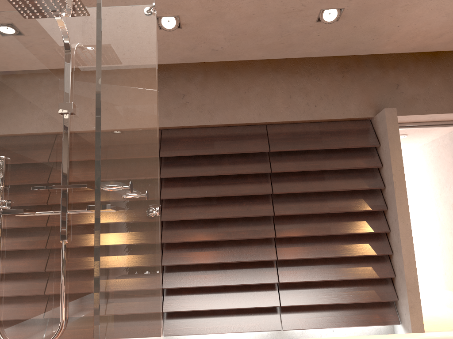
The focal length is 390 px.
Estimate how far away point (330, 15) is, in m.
2.745
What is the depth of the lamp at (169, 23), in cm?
279.6
